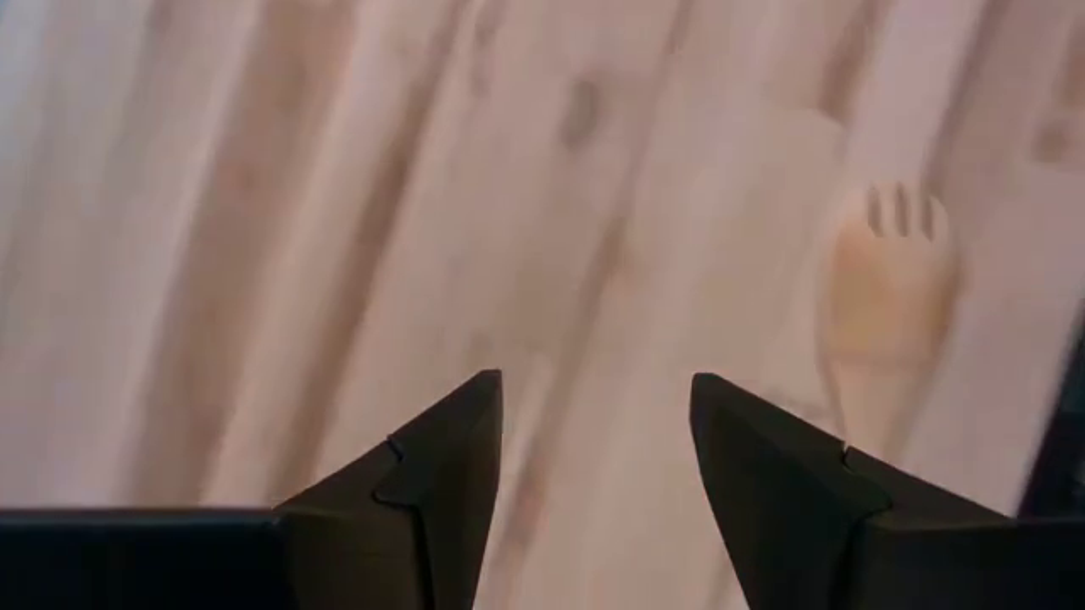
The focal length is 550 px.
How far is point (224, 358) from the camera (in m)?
0.245
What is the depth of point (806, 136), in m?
0.247
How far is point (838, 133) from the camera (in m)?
0.248
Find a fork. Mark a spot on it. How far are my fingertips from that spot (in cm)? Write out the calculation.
Where the fingertips would meet: pixel (596, 407), depth ~ 11.0 cm
Fork: pixel (882, 305), depth ~ 24.5 cm
Forward = object depth - fingertip depth = 24.5 - 11.0 = 13.5 cm
Right of the fingertips ~ 14.1 cm
Down from the fingertips ~ -2.1 cm
Straight-line distance = sqrt(forward**2 + right**2 + down**2) = sqrt(13.5**2 + 14.1**2 + (-2.1)**2) = 19.6 cm
